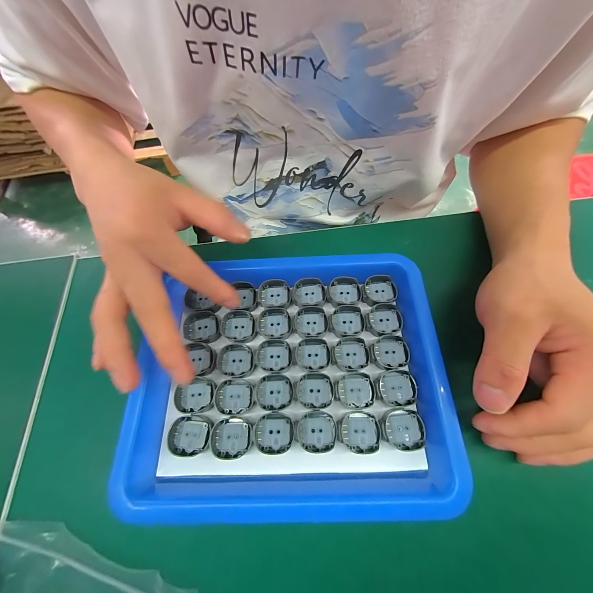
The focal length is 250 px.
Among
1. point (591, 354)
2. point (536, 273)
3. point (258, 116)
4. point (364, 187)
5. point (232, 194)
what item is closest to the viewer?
point (591, 354)

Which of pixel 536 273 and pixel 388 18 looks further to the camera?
pixel 536 273

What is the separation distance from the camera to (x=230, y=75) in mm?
168

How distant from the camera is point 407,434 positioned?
0.553ft

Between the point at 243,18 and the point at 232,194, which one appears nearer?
the point at 243,18

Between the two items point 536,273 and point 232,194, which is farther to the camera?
point 232,194

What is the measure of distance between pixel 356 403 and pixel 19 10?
379 mm

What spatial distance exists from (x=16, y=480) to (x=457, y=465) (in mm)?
298

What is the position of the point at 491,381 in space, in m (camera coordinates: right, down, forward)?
(0.112, 0.049, 0.143)

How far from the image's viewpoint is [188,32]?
0.148m

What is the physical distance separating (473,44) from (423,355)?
0.611ft

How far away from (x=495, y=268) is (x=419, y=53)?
14.0cm

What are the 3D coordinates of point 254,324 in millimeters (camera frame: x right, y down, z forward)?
(-35, 23, 206)

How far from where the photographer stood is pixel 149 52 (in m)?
0.164

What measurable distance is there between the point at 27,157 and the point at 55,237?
38.5 cm

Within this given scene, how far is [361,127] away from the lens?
18.4cm

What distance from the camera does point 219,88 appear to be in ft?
0.579

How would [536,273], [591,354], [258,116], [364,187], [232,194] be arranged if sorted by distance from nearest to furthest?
1. [591,354]
2. [536,273]
3. [258,116]
4. [364,187]
5. [232,194]

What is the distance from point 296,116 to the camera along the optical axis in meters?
0.189

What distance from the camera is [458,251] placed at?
0.778 ft

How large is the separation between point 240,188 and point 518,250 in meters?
0.236

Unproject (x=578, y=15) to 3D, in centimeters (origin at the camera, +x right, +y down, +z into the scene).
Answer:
(15.9, -15.8, 14.1)

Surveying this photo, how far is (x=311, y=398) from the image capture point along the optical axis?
18.2 centimetres
